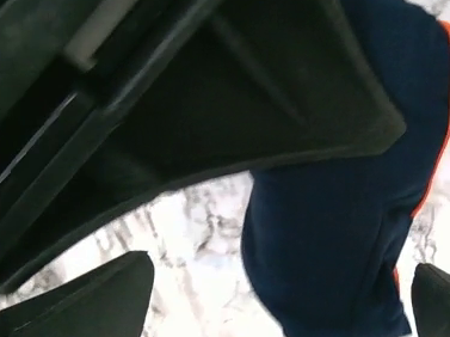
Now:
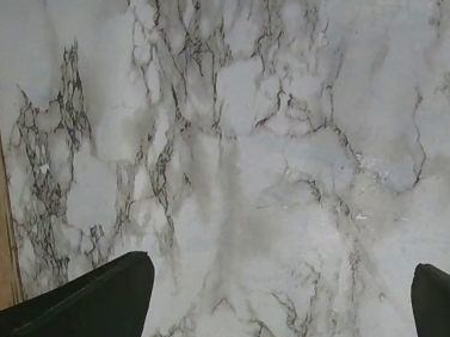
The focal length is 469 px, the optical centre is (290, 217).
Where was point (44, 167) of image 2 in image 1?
hidden
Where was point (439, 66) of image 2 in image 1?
hidden
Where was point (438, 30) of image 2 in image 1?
hidden
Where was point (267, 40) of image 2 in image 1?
hidden
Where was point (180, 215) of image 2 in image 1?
out of view
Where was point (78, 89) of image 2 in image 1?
hidden
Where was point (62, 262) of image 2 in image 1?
out of view
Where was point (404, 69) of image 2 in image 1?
hidden
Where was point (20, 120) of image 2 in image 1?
hidden
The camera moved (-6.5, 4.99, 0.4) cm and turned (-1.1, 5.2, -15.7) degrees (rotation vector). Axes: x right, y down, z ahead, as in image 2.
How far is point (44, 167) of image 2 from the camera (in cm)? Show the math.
Match in image 1: hidden, so can't triangulate
Estimated depth: about 33.1 cm
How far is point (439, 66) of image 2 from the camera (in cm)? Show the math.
Match in image 1: hidden, so can't triangulate
Estimated depth: about 24.4 cm
